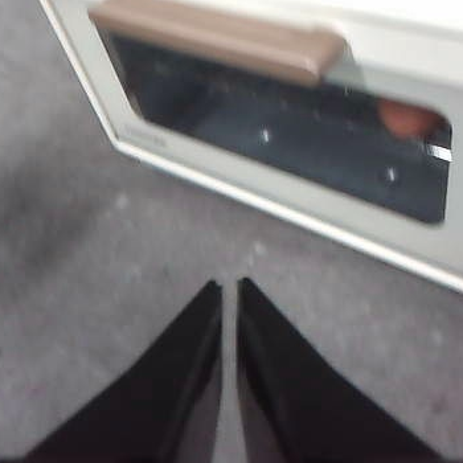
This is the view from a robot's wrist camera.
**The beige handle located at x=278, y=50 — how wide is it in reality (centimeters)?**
That'd be about 2.3 cm.

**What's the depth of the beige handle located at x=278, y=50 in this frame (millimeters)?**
I'd estimate 255 mm.

